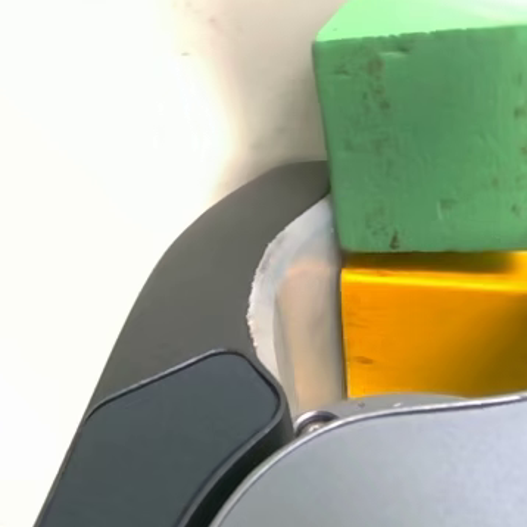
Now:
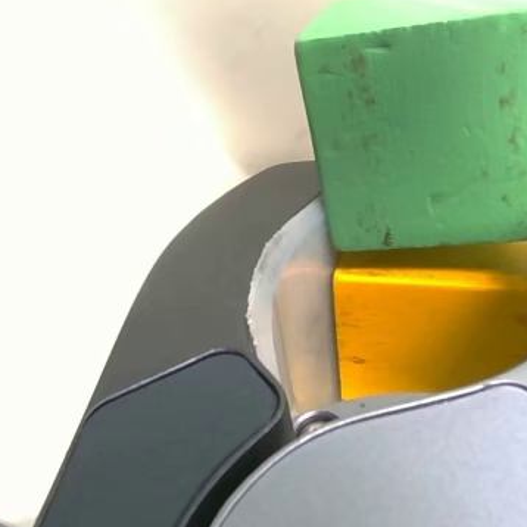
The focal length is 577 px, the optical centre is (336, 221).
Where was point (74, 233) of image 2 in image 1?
[2, 235]
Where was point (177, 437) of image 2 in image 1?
on the gripper
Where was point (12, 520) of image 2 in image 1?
out of view
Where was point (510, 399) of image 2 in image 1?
on the gripper
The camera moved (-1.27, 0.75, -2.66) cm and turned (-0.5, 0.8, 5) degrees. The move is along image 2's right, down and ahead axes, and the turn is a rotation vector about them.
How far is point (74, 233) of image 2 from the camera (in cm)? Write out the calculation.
Same point in image 1: (2, 235)
Lens distortion: small
Corrected for the turn = (2, 235) rotated by (0.5, -0.8, -5) degrees = (-6, 260)
Shift in x = -6 - 74 = -80 px
Pixels from centre = -6 - 336 = -342 px
Depth = (focal length · move right - pixels from centre · move ahead) / shift = (577 · (-1.27) - (-342) · (-2.66)) / (-80) = (-732.79 - 909.72) / (-80) = -1642.51 / (-80) = 20.5 cm
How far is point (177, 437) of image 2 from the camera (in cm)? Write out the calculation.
Same point in image 1: it moves with the camera, so can't triangulate
Depth by eye ≈ 6.5 cm
